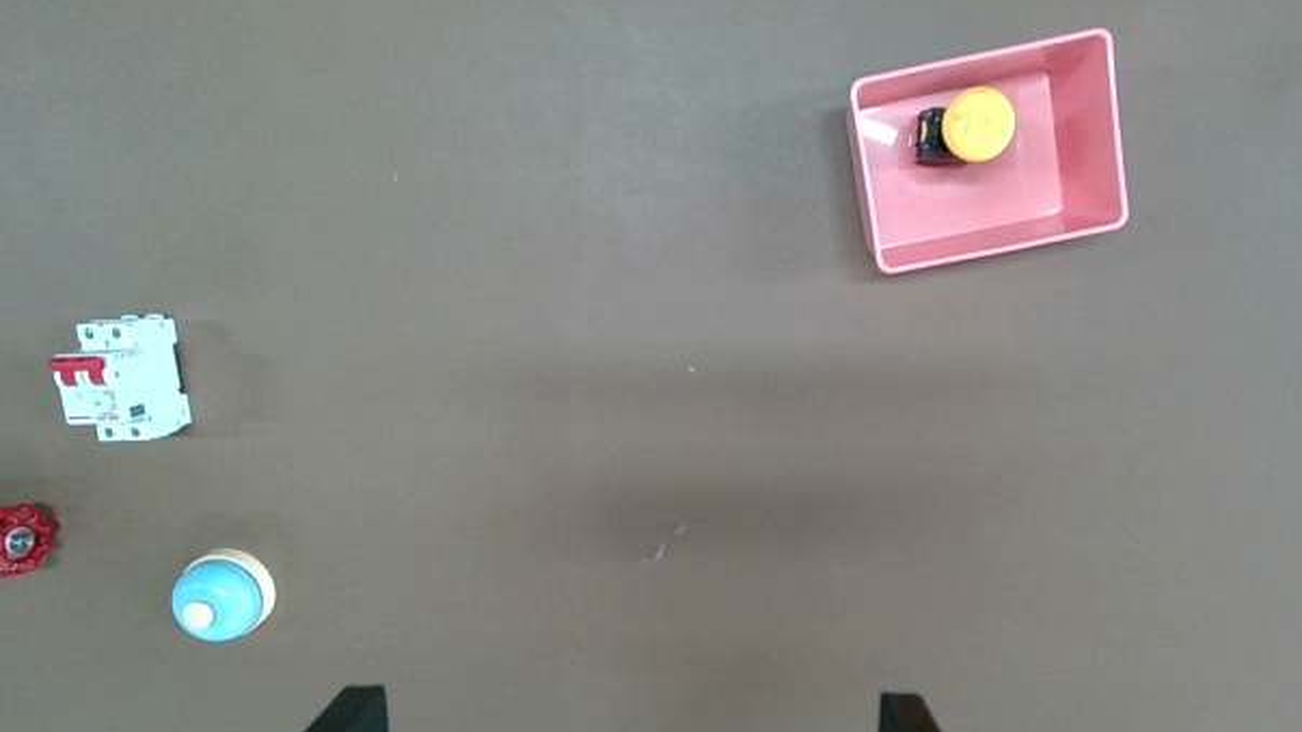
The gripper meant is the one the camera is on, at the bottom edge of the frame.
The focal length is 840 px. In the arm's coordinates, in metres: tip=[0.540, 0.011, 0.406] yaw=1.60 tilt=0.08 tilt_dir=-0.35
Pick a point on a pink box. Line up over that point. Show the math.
Pink box: pixel (1005, 242)
Spot straight below the gripper: (692, 382)
Gap right in the picture ≈ 0.190 m
Gap up in the picture ≈ 0.090 m
Picture right, in the arm's axes = (cos(yaw), sin(yaw)) = (cos(1.60), sin(1.60)) = (-0.029, 1.000)
Picture up, in the arm's axes = (-sin(yaw), cos(yaw)) = (-1.000, -0.029)
Move = gap right × picture right + gap up × picture up = 0.190 × (-0.029, 1.000) + 0.090 × (-1.000, -0.029) = (-0.096, 0.187) m
Target = tip + move = (0.540, 0.011) + (-0.096, 0.187) = (0.444, 0.198) m
Length of the move = √((-0.096)² + 0.187²) = 0.210 m
Lined up before moving (within 0.02 m)? 0.210 ≥ 0.02, so no
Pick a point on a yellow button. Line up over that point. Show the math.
Yellow button: pixel (979, 122)
Spot straight below the gripper: (692, 382)
Gap right in the picture ≈ 0.161 m
Gap up in the picture ≈ 0.155 m
Picture right, in the arm's axes = (cos(yaw), sin(yaw)) = (cos(1.60), sin(1.60)) = (-0.029, 1.000)
Picture up, in the arm's axes = (-sin(yaw), cos(yaw)) = (-1.000, -0.029)
Move = gap right × picture right + gap up × picture up = 0.161 × (-0.029, 1.000) + 0.155 × (-1.000, -0.029) = (-0.160, 0.157) m
Target = tip + move = (0.540, 0.011) + (-0.160, 0.157) = (0.380, 0.168) m
Length of the move = √((-0.160)² + 0.157²) = 0.224 m
Lined up before moving (within 0.02 m)? 0.224 ≥ 0.02, so no
